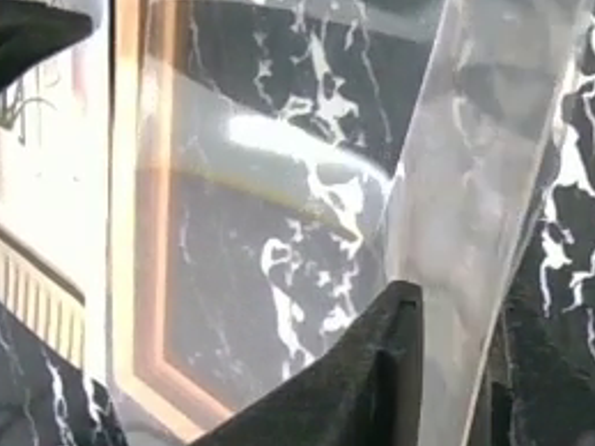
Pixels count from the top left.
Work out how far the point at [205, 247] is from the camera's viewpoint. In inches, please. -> Close to 17.3 in.
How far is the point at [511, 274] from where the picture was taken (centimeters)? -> 31.9 cm, roughly.
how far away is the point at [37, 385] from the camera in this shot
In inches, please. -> Somewhere near 23.8 in.
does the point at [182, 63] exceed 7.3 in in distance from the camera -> Yes
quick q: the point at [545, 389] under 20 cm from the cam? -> Yes
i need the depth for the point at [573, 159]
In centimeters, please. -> Depth: 28.8 cm.
